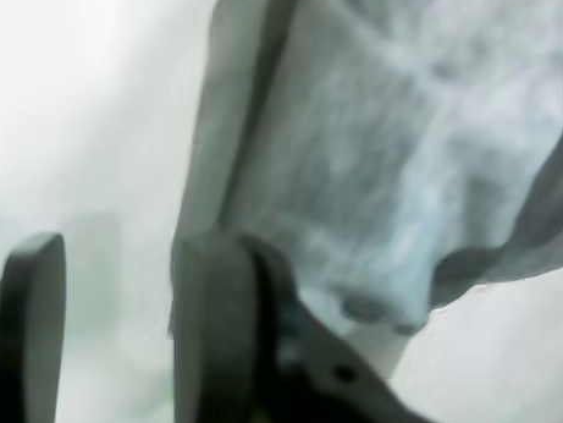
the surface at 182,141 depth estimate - 213 mm
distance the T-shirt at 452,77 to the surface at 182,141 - 79 mm
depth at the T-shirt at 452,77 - 188 mm
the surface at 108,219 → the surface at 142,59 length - 51 mm
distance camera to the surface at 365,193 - 192 mm
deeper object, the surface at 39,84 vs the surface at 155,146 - The surface at 155,146
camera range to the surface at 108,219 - 207 mm
